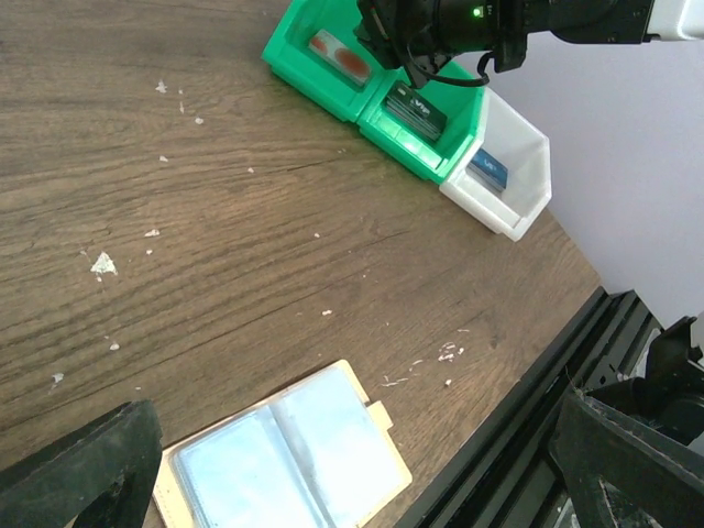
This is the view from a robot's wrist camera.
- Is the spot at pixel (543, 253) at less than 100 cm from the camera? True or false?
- True.
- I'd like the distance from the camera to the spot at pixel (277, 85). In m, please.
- It's roughly 0.483 m from the lens.
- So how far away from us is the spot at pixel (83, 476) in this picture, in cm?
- Its depth is about 6.9 cm.
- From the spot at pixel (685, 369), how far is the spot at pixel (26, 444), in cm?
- About 46.3 cm, straight-line.
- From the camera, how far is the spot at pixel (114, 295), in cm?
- Its depth is about 28.2 cm.
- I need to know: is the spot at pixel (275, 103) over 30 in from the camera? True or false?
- False.
